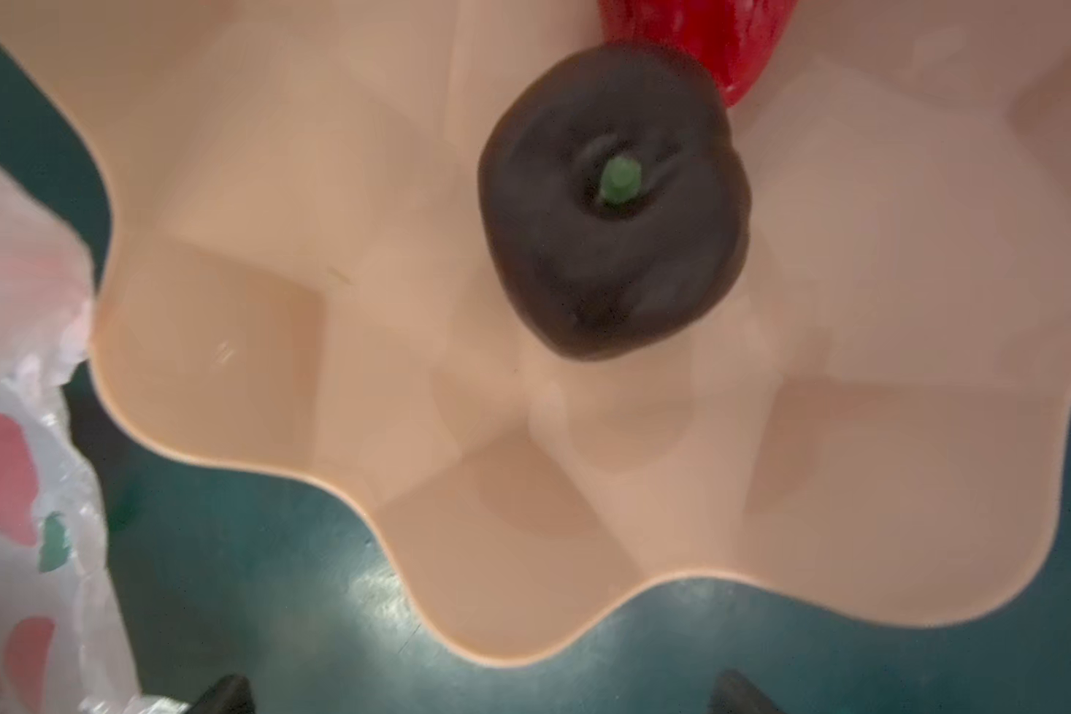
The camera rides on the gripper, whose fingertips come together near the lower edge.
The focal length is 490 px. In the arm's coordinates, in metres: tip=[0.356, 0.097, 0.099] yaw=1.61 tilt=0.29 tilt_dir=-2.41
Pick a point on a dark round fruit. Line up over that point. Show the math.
Dark round fruit: pixel (612, 204)
Going straight down, the gripper lands at: (479, 647)
Offset right in the picture ≈ 0.024 m
Offset up in the picture ≈ 0.087 m
Picture right, in the arm's axes = (cos(yaw), sin(yaw)) = (cos(1.61), sin(1.61)) = (-0.039, 0.999)
Picture up, in the arm's axes = (-sin(yaw), cos(yaw)) = (-0.999, -0.039)
Move = offset right × picture right + offset up × picture up = 0.024 × (-0.039, 0.999) + 0.087 × (-0.999, -0.039) = (-0.088, 0.021) m
Target = tip + move = (0.356, 0.097) + (-0.088, 0.021) = (0.268, 0.118) m
Distance to move = √((-0.088)² + 0.021²) = 0.090 m
Lined up to begin with (within 0.02 m)? 0.090 ≥ 0.02, so no
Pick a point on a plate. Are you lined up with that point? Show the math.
Plate: pixel (287, 379)
Going straight down, the gripper lands at: (479, 647)
Offset right in the picture ≈ -0.054 m
Offset up in the picture ≈ 0.052 m
Picture right, in the arm's axes = (cos(yaw), sin(yaw)) = (cos(1.61), sin(1.61)) = (-0.039, 0.999)
Picture up, in the arm's axes = (-sin(yaw), cos(yaw)) = (-0.999, -0.039)
Move = offset right × picture right + offset up × picture up = -0.054 × (-0.039, 0.999) + 0.052 × (-0.999, -0.039) = (-0.050, -0.056) m
Target = tip + move = (0.356, 0.097) + (-0.050, -0.056) = (0.306, 0.041) m
Distance to move = √((-0.050)² + (-0.056)²) = 0.075 m
Lined up (within 0.02 m)? 0.075 ≥ 0.02, so no
